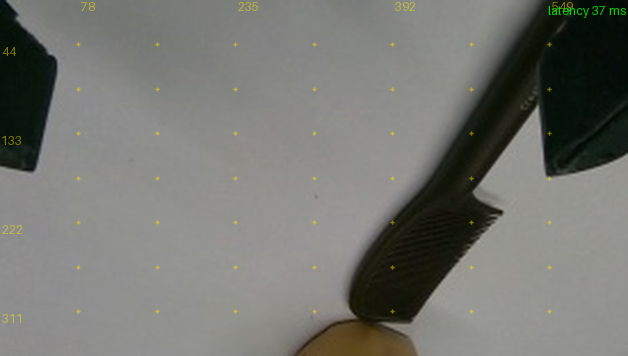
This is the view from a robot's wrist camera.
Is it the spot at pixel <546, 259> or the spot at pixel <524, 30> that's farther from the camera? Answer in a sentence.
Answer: Looking at the spot at pixel <546, 259> and the spot at pixel <524, 30>, the one further back is the spot at pixel <546, 259>.
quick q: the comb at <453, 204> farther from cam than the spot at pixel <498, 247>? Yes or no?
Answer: no
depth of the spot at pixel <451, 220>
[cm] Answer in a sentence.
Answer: The photo places the spot at pixel <451, 220> at a depth of 24.2cm.
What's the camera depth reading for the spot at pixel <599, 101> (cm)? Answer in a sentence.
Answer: Looking through the camera, the spot at pixel <599, 101> is about 6.7cm away.
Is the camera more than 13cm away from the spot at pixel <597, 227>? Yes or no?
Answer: yes
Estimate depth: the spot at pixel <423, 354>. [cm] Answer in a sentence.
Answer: The spot at pixel <423, 354> appears at a camera distance of 33.4cm.
